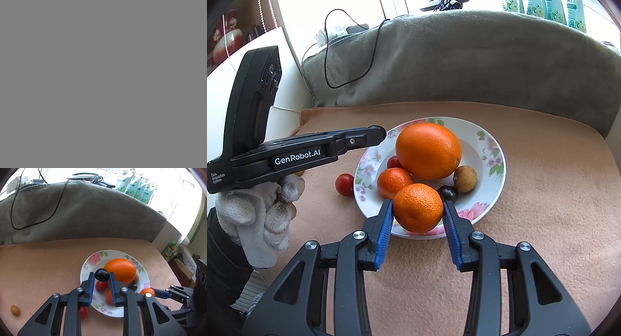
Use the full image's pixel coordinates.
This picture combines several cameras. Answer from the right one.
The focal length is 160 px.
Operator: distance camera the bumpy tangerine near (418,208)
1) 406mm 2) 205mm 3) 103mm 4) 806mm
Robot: 3)
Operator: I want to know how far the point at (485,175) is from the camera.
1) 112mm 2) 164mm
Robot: 2)
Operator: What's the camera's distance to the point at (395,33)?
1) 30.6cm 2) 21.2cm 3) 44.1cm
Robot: 2)
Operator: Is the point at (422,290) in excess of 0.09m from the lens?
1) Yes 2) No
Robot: 1)
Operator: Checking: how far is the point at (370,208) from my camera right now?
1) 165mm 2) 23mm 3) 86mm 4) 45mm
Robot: 1)
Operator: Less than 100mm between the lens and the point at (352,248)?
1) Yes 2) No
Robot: 1)
